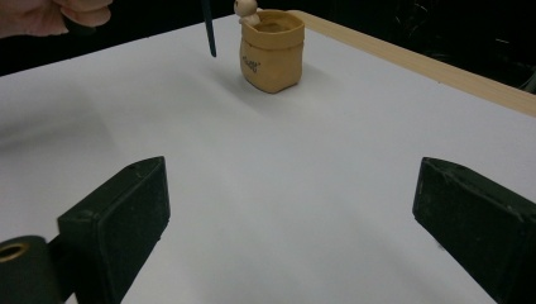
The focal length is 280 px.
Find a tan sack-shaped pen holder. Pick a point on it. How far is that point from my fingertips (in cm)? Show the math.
Where the fingertips would meet: pixel (289, 167), depth ≈ 11.2 cm
Tan sack-shaped pen holder: pixel (272, 39), depth ≈ 29.6 cm
Forward = object depth − fingertip depth = 29.6 − 11.2 = 18.4 cm
Right of the fingertips ≈ -0.3 cm
Down from the fingertips ≈ -12.7 cm
Straight-line distance = √(forward² + right² + down²) = √(18.4² + (-0.3)² + (-12.7)²) = 22.4 cm
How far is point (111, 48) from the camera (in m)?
0.460
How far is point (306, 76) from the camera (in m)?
0.374
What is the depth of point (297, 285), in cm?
18.0
